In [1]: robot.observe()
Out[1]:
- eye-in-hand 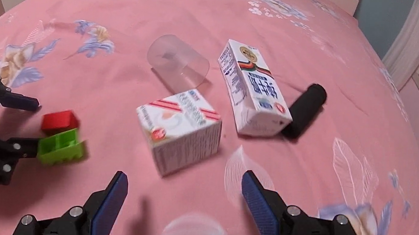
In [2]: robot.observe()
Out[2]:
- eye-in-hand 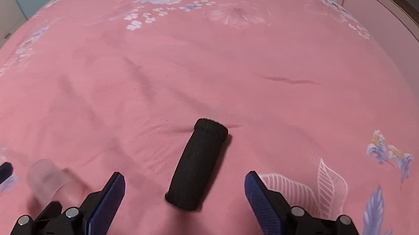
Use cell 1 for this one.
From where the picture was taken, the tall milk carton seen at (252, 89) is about 16.7 cm away.
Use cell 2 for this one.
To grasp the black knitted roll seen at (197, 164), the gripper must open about 3.3 cm.
